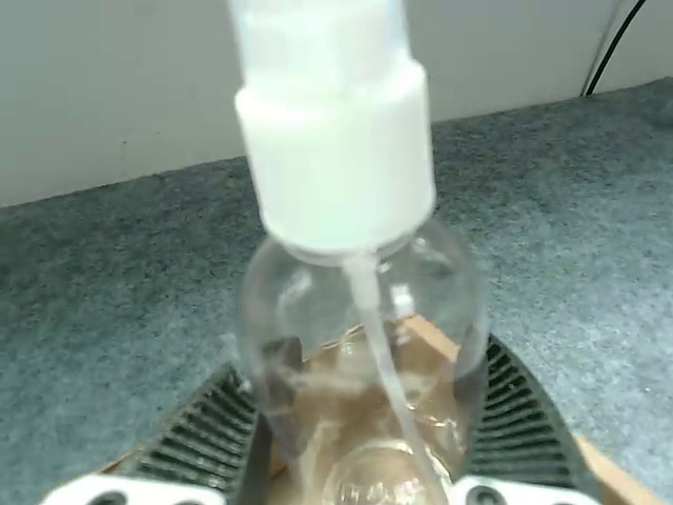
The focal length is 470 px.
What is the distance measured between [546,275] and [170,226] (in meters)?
0.176

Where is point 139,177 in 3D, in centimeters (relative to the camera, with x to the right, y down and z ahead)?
(-11.8, -4.3, 26.8)

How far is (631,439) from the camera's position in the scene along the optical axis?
15.1 centimetres

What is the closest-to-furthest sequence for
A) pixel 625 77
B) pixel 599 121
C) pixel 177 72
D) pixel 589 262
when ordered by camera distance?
pixel 589 262 < pixel 177 72 < pixel 599 121 < pixel 625 77

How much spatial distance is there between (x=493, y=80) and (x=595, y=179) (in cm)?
10.0

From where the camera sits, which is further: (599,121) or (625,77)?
(625,77)

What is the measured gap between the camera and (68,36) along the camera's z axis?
0.702ft

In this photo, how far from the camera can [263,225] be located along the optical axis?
231 millimetres

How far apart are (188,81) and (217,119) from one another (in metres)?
0.025

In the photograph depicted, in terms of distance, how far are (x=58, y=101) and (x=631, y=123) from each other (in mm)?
323

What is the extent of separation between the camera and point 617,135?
28.5cm

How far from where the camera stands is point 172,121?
10.07 inches

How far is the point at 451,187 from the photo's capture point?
250mm

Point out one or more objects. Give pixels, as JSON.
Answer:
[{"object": "clear bottle", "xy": [363, 336]}]

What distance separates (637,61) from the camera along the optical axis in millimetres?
339

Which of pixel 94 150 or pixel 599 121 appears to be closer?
pixel 94 150

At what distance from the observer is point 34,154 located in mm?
241

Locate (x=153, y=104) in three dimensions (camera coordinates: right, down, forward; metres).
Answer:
(-0.101, -0.077, 0.246)
